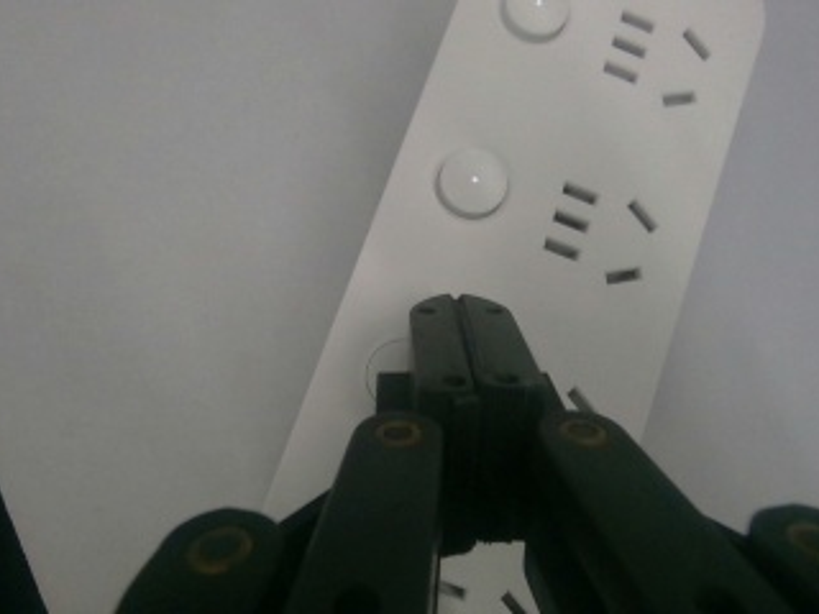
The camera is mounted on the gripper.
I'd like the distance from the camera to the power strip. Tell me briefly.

The distance from the camera to the power strip is 5 in.

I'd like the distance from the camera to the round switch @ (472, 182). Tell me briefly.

The distance from the camera to the round switch @ (472, 182) is 4 in.

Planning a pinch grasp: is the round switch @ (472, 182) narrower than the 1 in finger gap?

yes

